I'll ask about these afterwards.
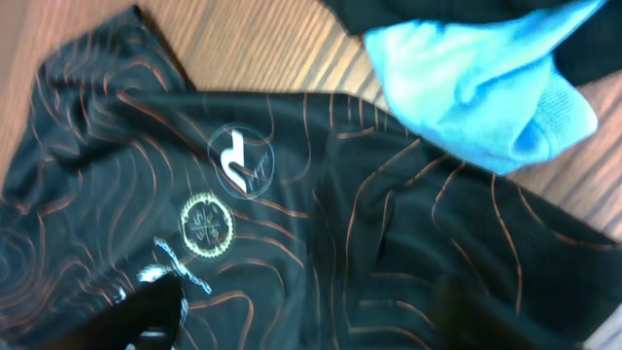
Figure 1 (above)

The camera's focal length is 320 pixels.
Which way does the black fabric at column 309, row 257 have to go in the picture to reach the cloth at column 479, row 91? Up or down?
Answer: up
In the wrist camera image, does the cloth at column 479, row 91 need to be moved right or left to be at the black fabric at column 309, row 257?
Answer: left
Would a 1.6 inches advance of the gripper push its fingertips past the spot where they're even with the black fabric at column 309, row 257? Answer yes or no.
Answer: no
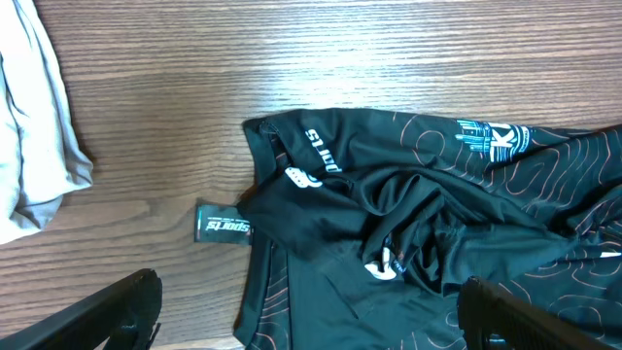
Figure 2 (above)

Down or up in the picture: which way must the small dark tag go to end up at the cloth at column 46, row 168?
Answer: up
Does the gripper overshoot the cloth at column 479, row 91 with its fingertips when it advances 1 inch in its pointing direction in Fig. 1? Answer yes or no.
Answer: no
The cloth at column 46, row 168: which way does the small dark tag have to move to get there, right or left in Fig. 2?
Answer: left
